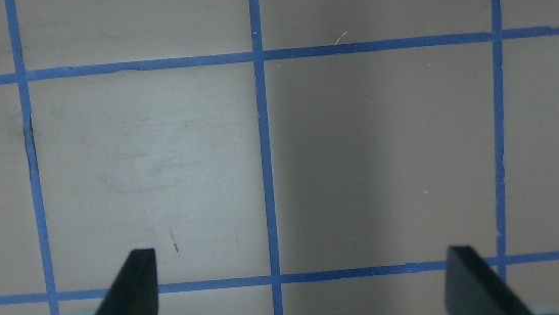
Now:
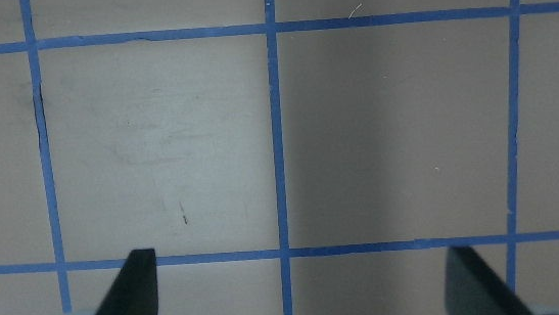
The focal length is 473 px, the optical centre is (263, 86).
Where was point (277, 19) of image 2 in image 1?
[264, 48]
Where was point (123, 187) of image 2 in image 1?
[113, 216]
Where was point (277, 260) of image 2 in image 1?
[268, 286]
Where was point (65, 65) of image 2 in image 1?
[55, 96]
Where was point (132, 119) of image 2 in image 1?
[122, 148]
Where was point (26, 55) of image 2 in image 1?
[16, 87]
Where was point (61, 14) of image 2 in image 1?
[51, 46]
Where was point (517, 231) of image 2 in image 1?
[507, 253]
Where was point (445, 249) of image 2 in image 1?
[436, 272]
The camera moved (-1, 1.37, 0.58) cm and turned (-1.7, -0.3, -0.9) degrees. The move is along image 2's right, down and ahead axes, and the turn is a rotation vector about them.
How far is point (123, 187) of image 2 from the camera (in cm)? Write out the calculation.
In image 1: (113, 216)
Lens distortion: small
Without the rotation = (113, 216) rotated by (1.7, 0.3, 0.9) degrees = (115, 199)
Disparity in y = 199 - 187 = 12 px
Pixels from centre = 199 - 86 = 113 px
Depth = (focal length · move down - pixels from centre · move ahead) / disparity = (473 · 1.37 - 113 · 0.58) / 12 = (648.01 - 65.54) / 12 = 582.47 / 12 = 48.5 cm
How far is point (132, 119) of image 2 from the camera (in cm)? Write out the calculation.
In image 1: (122, 148)
Lens distortion: small
Without the rotation = (122, 148) rotated by (1.7, 0.3, 0.9) degrees = (124, 132)
Disparity in y = 132 - 119 = 13 px
Pixels from centre = 132 - 86 = 46 px
Depth = (focal length · move down - pixels from centre · move ahead) / disparity = (473 · 1.37 - 46 · 0.58) / 13 = (648.01 - 26.68) / 13 = 621.33 / 13 = 47.8 cm
